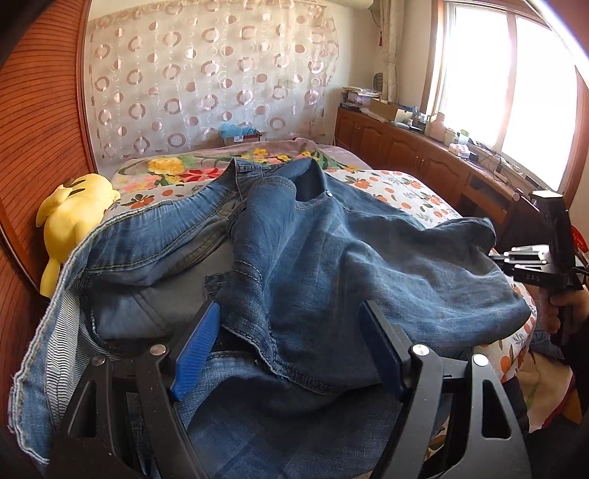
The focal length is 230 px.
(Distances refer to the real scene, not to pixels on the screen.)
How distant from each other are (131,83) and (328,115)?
5.970 ft

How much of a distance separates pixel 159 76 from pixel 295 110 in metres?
1.23

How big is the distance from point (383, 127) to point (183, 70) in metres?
1.65

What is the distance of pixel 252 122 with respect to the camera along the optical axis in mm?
1754

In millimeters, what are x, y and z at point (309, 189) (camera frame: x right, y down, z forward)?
(25, -73, 280)

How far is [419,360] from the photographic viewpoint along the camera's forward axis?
0.202 ft

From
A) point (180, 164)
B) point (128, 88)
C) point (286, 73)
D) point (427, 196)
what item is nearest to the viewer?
point (427, 196)

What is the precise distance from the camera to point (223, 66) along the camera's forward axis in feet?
4.36

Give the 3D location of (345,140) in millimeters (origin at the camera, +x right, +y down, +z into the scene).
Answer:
(546, -1036, 1990)

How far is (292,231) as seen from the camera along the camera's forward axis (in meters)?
0.22

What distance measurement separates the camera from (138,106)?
1.25 m

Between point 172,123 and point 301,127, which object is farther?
point 301,127

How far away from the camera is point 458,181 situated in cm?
105.6

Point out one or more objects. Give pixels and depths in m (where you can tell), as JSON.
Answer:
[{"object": "wooden panel", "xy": [37, 111]}, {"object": "yellow plush toy", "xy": [74, 217]}, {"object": "wooden cabinet", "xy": [423, 155], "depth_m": 1.248}]

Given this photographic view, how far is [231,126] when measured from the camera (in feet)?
5.59

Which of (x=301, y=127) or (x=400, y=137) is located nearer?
(x=400, y=137)

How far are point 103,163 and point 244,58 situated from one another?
150.0 centimetres

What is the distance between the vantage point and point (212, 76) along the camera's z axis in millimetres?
1357
